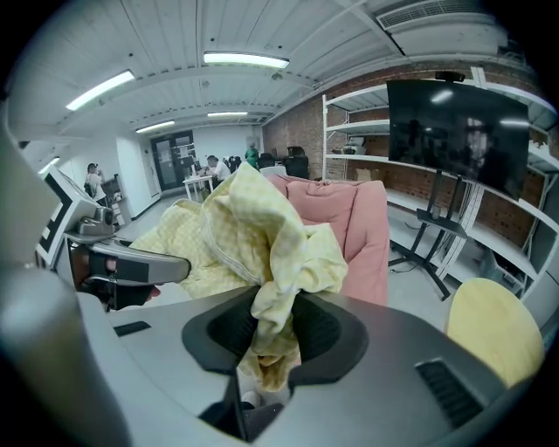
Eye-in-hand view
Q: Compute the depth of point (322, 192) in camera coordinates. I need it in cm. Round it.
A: 65
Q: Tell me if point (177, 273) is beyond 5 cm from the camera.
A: yes
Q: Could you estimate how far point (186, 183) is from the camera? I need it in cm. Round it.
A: 236
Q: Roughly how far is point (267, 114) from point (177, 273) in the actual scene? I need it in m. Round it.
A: 5.81
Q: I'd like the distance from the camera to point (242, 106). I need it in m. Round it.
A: 3.43
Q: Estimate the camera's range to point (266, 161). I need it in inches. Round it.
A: 134
